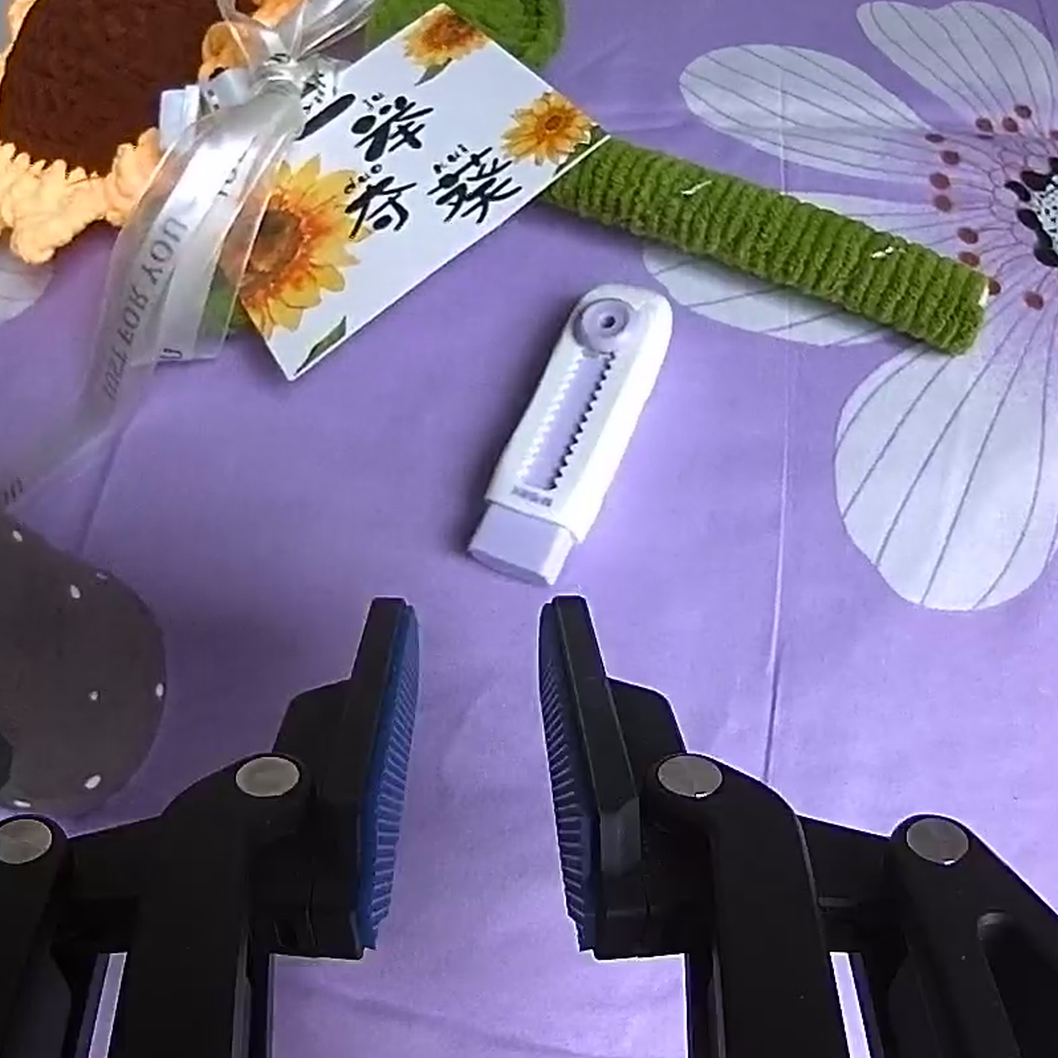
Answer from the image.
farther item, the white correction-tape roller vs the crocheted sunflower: The crocheted sunflower.
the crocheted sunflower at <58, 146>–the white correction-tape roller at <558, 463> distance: 23 centimetres.
